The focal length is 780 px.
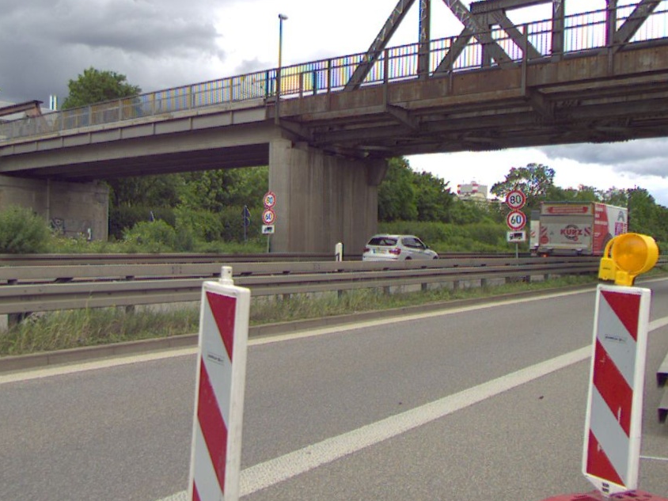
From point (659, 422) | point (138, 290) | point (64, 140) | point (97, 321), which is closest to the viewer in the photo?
point (659, 422)

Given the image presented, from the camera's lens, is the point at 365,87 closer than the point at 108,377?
No

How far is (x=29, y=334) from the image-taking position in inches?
334

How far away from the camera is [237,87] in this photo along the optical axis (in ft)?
110

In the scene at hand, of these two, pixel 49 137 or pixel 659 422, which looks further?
pixel 49 137

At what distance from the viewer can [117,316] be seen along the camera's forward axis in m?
9.83

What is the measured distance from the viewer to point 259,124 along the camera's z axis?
110 feet

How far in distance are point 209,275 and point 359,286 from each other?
15.6 ft

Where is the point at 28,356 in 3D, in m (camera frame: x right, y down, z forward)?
(-3.28, 1.11, 8.00)

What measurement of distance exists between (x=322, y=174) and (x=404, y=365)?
26.1 m

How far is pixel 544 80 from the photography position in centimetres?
2650

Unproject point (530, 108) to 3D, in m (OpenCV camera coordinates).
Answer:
(6.64, -4.76, 28.66)

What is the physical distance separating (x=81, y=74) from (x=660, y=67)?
44702 mm

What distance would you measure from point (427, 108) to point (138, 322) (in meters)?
22.0

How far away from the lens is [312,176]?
3440cm

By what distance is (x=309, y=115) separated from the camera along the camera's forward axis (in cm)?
3279

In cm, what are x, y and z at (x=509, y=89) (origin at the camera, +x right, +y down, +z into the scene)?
(581, -529, 2809)

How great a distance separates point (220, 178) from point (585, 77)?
168 feet

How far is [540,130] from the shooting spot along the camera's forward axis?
112ft

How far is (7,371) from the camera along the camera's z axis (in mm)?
7684

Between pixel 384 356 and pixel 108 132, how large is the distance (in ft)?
104

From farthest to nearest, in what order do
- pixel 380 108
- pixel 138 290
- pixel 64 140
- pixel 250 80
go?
pixel 64 140 > pixel 250 80 > pixel 380 108 > pixel 138 290
